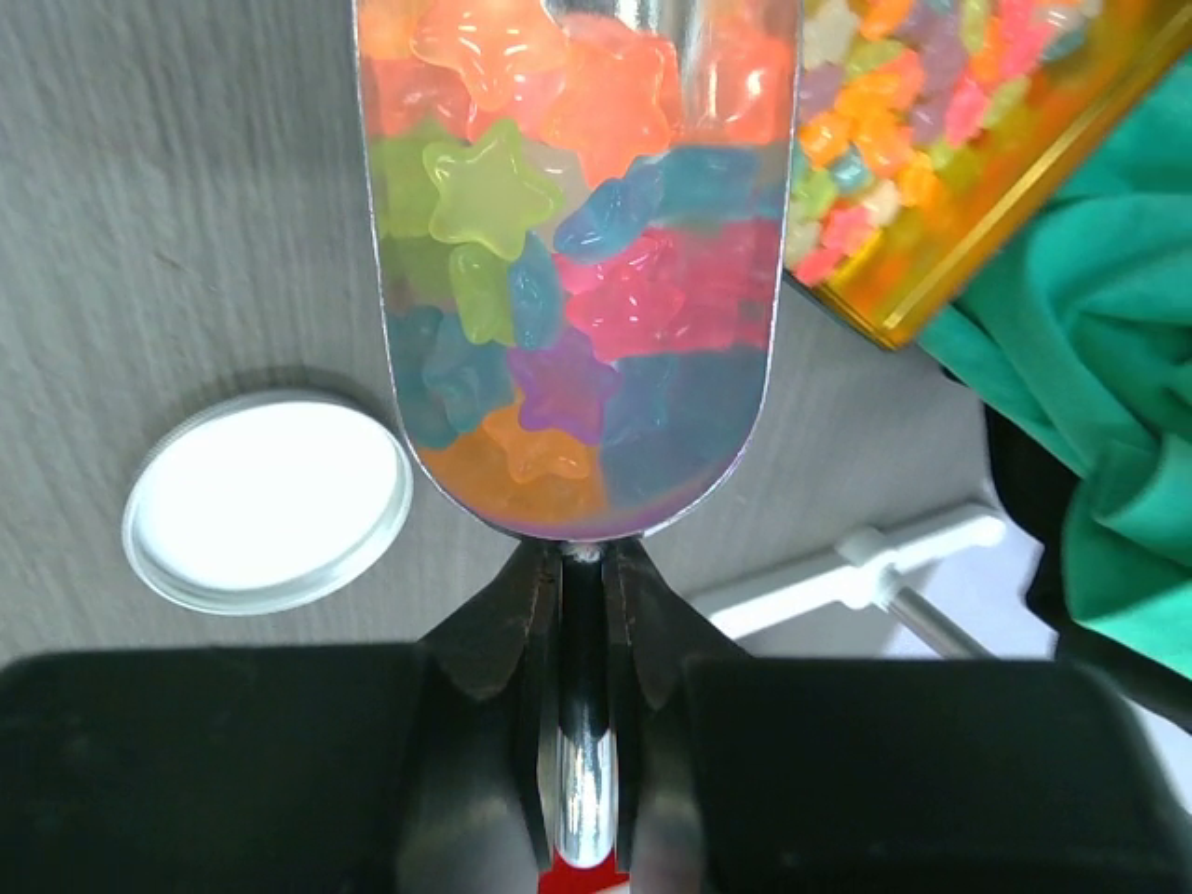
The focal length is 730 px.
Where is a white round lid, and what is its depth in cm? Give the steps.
Location: (274, 494)
Edge pixels: (127, 502), (408, 502)
Span in pixels = 408 − 127 = 281 px
True span ≈ 8.6 cm
Depth = focal length × true span / span in pixels = 730 × 8.6 / 281 = 22.3 cm
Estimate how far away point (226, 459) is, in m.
0.217
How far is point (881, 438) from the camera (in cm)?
46.4
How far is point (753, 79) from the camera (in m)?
0.104
